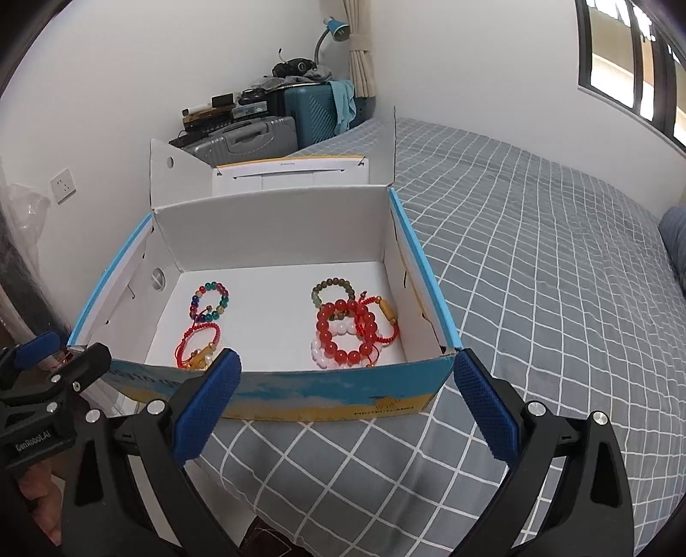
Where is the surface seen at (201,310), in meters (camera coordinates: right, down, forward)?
(-0.199, 0.043, 0.312)

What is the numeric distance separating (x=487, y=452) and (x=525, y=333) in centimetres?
16.4

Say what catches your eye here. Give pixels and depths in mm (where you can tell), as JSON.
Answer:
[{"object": "multicoloured bead bracelet", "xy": [210, 302]}, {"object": "green-brown bead bracelet", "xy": [333, 289]}, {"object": "red bead bracelet", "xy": [347, 330]}, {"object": "bed", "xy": [535, 256], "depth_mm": 413}]

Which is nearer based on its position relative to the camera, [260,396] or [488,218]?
[260,396]

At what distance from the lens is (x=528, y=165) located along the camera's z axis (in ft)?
2.550

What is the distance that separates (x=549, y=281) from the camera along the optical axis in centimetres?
36.1

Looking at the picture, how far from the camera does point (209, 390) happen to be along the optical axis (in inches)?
3.05

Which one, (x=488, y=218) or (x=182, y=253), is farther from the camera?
(x=488, y=218)

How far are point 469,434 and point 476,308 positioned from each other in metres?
0.165

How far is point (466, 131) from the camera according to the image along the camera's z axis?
0.954 m

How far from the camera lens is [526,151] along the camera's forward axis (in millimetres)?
854

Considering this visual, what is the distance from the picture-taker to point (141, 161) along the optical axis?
25.61 inches

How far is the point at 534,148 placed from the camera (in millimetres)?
832

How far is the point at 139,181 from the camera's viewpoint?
2.221ft

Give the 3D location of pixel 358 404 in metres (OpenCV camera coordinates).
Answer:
(0.006, 0.098, 0.189)

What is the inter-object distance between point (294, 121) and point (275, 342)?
35.65 inches

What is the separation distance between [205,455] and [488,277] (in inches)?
17.10

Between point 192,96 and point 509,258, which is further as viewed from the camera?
point 192,96
